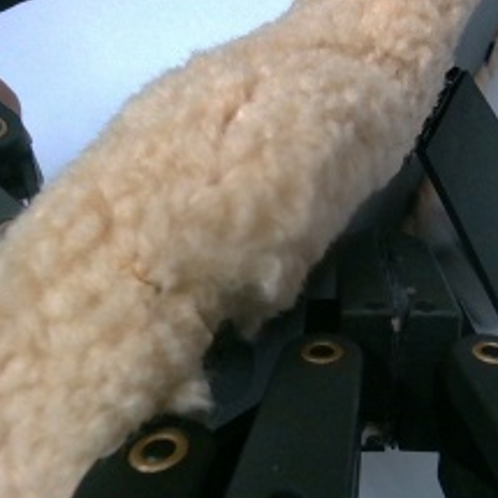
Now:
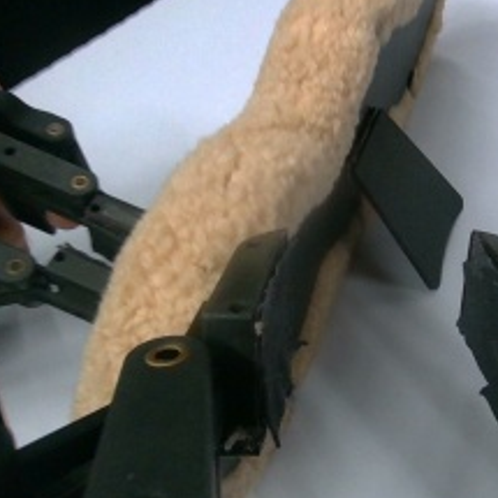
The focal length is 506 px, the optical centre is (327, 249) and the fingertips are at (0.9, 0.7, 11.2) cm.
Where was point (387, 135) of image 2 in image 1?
[471, 107]
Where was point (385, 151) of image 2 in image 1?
[466, 128]
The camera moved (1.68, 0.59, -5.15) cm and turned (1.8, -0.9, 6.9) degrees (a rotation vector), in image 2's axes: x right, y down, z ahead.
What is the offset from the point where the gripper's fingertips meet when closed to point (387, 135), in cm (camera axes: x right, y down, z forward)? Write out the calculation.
In image 1: (471, 107)
Lens distortion: small
With the camera's turn undone = (471, 107) rotated by (-1.8, 0.9, -6.9) degrees = (461, 107)
Shift in x = 461 − 387 = 74 px
Pixels from centre = 461 − 327 = 134 px
Depth = (focal length × move right − pixels from centre × move ahead) / shift = (506 × 1.68 − 134 × (-5.15)) / 74 = (850.08 − (-690.1)) / 74 = 1540.18 / 74 = 20.8 cm
Right of the camera = (x − centre x) × depth / focal length = (387 − 327) × 20.8 / 506 = 2.5 cm
Down from the camera = (y − centre y) × depth / focal length = (135 − 249) × 20.8 / 506 = -4.7 cm
From the fingertips = (right, down, depth) − fingertips = (2.5, -4.7, 20.8) − (0.9, 0.7, 11.2) = (1.6, -5.4, 9.6) cm
Would the fingertips close on that exact spot? no
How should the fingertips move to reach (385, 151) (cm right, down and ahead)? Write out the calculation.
In image 1: (466, 128)
Lens distortion: small
With the camera's turn undone = (466, 128) rotated by (-1.8, 0.9, -6.9) degrees = (459, 128)
Shift in x = 459 − 385 = 74 px
Pixels from centre = 459 − 327 = 132 px
Depth = (focal length × move right − pixels from centre × move ahead) / shift = (506 × 1.68 − 132 × (-5.15)) / 74 = (850.08 − (-679.8)) / 74 = 1529.88 / 74 = 20.7 cm
Right of the camera = (x − centre x) × depth / focal length = (385 − 327) × 20.7 / 506 = 2.4 cm
Down from the camera = (y − centre y) × depth / focal length = (151 − 249) × 20.7 / 506 = -4.0 cm
From the fingertips = (right, down, depth) − fingertips = (2.4, -4.0, 20.7) − (0.9, 0.7, 11.2) = (1.5, -4.7, 9.5) cm
Would the fingertips close on that exact spot? no
